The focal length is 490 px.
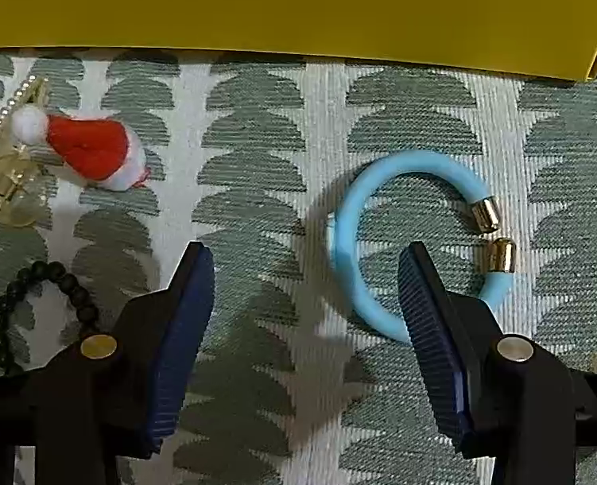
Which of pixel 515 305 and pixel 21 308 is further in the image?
pixel 21 308

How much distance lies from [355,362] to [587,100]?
4.89 inches

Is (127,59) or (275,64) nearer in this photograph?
(275,64)

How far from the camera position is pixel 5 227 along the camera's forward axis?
0.222m

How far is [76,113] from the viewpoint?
226 millimetres

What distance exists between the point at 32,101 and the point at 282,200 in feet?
0.511

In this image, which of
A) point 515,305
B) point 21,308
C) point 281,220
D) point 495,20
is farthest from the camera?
point 21,308

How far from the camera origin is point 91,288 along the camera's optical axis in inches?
7.94

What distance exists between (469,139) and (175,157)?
11.8 centimetres

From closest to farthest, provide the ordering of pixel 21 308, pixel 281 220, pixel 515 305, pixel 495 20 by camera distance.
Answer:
pixel 495 20 → pixel 515 305 → pixel 281 220 → pixel 21 308

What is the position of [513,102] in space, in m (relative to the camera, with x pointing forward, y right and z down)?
(0.157, 0.076, -0.046)

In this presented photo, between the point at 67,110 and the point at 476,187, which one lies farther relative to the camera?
the point at 67,110

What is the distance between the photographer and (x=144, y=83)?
0.214m

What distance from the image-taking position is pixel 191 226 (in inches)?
7.52

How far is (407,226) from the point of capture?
0.167 meters

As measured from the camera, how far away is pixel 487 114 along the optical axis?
0.159 m

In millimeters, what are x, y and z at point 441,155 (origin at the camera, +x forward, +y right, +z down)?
(156, 47, -28)

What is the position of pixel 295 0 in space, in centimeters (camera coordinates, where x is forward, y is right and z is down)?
(14.8, -0.1, -7.9)

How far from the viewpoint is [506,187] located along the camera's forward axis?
6.17 inches

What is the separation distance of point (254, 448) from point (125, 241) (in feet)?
0.324

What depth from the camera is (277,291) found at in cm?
17.6

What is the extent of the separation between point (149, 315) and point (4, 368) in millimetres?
158

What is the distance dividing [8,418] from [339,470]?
0.117 meters
